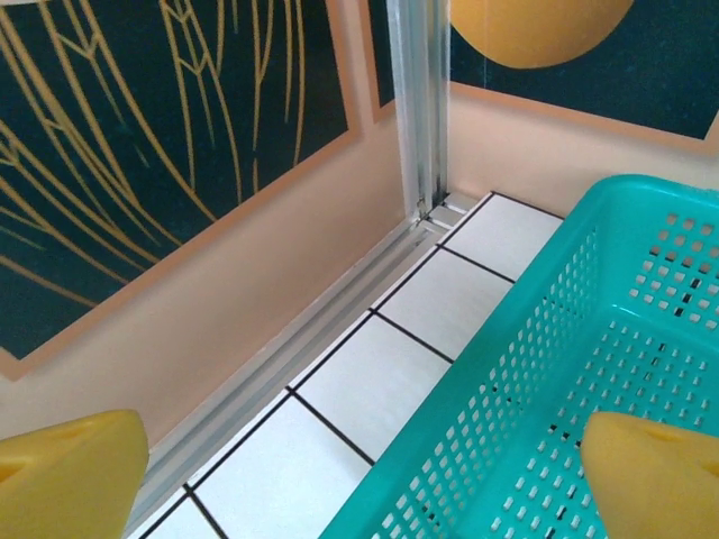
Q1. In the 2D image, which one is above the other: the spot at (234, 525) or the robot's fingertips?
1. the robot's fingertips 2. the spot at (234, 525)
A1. 1. the robot's fingertips

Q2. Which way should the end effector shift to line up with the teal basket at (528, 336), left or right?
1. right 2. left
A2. 1. right

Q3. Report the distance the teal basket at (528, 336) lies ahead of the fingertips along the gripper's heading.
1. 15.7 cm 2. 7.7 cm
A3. 1. 15.7 cm

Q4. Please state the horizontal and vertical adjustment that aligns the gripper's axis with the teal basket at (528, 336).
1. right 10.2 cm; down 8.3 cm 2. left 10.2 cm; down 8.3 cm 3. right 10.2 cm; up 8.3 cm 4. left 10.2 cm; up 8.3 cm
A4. 1. right 10.2 cm; down 8.3 cm

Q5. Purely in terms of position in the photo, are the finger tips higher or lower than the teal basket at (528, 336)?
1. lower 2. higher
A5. 1. lower

